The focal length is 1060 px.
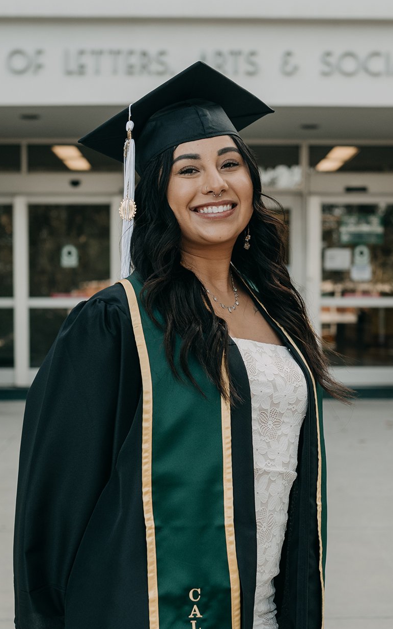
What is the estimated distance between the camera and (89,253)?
44.5 feet

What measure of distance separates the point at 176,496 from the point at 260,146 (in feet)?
39.8

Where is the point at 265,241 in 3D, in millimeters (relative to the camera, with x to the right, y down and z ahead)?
(154, -162, 2366)

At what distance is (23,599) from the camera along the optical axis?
1.94 metres

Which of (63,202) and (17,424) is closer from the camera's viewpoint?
(17,424)

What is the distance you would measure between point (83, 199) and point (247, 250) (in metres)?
11.3

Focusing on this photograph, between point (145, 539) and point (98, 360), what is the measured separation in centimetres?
32

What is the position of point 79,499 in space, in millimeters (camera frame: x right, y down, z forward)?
(-210, 330, 1881)

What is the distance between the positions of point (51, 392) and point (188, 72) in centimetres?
70

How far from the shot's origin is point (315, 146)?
13.5 m

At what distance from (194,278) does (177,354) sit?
0.75ft

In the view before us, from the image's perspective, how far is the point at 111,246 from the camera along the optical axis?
13.5 meters

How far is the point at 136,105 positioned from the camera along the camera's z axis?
7.02 feet

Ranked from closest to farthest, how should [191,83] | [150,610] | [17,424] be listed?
1. [150,610]
2. [191,83]
3. [17,424]

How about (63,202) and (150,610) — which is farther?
(63,202)

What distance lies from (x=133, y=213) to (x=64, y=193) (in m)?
11.5

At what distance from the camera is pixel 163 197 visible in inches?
83.8

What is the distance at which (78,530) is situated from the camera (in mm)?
1882

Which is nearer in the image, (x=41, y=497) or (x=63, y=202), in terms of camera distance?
(x=41, y=497)

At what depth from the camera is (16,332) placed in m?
13.5

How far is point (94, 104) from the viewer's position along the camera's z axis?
10933 mm

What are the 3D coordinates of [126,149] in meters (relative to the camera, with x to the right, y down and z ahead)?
(-0.14, -0.34, 2.20)

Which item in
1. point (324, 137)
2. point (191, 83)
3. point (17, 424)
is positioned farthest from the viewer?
point (324, 137)
